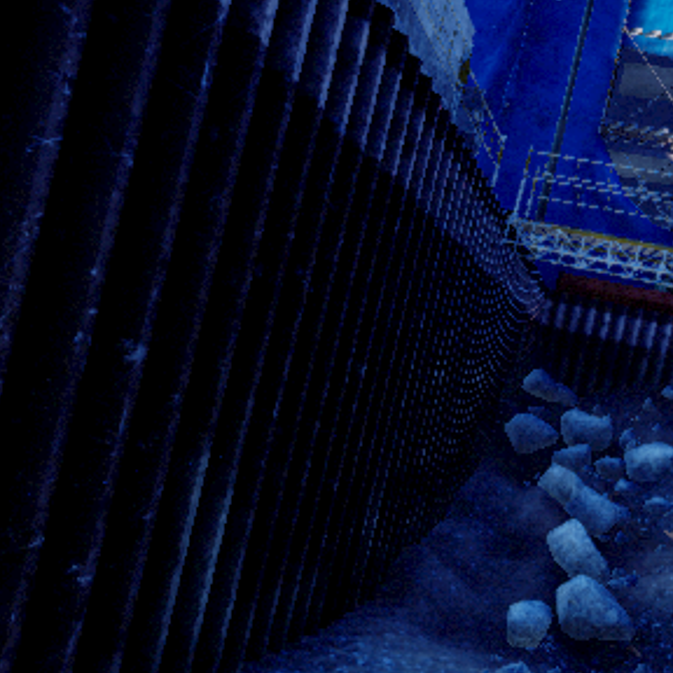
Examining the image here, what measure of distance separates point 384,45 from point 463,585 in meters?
9.05

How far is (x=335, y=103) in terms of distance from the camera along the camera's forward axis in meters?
6.19

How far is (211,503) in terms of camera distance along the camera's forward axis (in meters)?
5.77

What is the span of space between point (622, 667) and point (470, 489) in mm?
5516

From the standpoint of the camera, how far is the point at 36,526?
3976 millimetres

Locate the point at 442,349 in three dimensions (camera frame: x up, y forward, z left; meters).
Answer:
(-0.21, 11.82, -1.78)

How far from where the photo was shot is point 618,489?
59.7 feet

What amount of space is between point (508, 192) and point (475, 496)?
727 inches

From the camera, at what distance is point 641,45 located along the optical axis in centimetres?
3017

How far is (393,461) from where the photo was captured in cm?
1045

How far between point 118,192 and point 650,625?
12473 mm

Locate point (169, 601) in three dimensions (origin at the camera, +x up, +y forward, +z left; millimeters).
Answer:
(-1845, 5386, 1105)

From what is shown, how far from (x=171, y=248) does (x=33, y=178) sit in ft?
3.60

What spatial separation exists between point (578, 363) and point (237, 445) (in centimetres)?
2034

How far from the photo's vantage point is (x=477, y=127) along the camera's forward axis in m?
12.8

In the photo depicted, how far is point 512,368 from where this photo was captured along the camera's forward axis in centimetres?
2024

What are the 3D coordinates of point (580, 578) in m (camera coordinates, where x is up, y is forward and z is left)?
(-4.17, 12.33, -4.27)

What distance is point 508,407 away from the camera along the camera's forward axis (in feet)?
67.3
